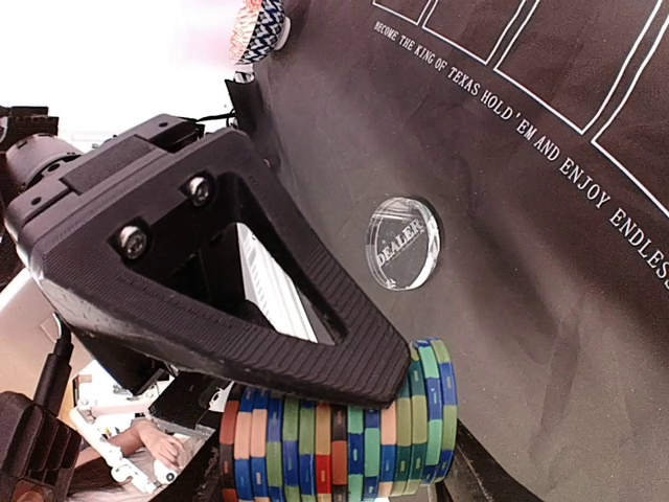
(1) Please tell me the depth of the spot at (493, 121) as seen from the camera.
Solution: Approx. 17.2 cm
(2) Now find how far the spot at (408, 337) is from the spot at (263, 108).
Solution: Approx. 36.5 cm
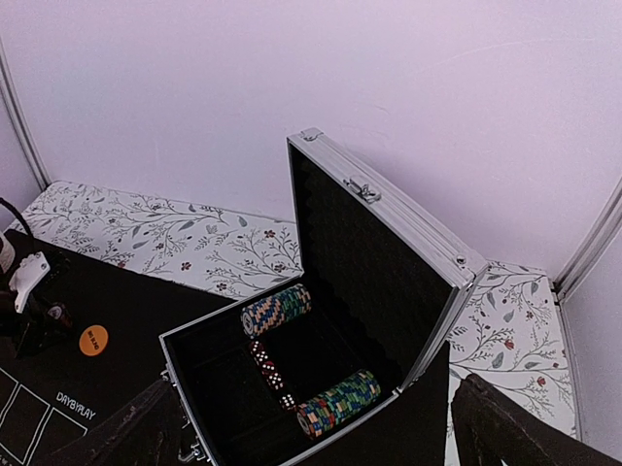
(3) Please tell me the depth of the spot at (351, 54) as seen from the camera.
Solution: Approx. 35.7 cm
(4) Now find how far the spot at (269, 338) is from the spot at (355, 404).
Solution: Approx. 13.8 cm
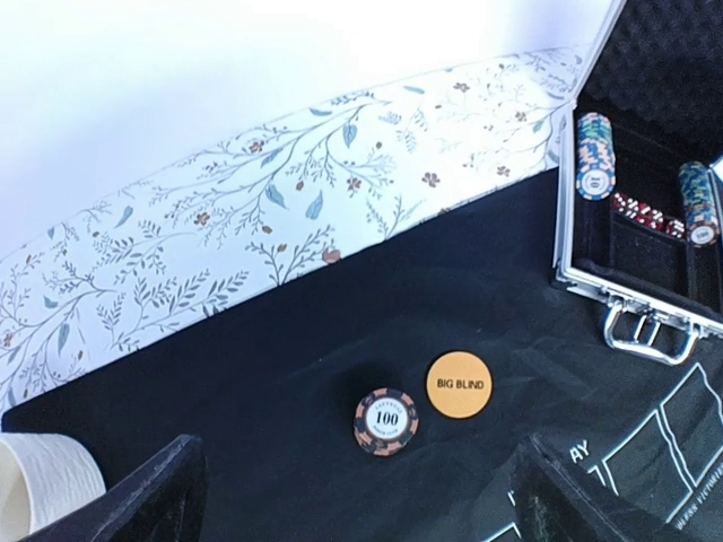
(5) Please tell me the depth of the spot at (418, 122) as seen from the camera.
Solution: Approx. 37.2 cm
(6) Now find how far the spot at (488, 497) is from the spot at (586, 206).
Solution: Approx. 27.1 cm
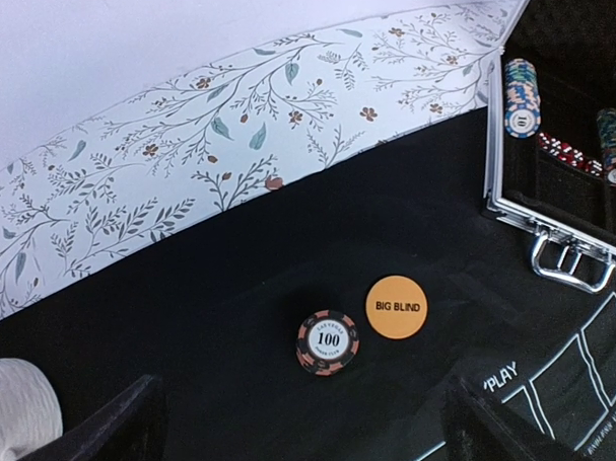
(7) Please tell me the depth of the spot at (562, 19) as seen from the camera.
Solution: Approx. 24.7 cm
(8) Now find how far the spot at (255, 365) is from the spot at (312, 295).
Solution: Approx. 6.7 cm
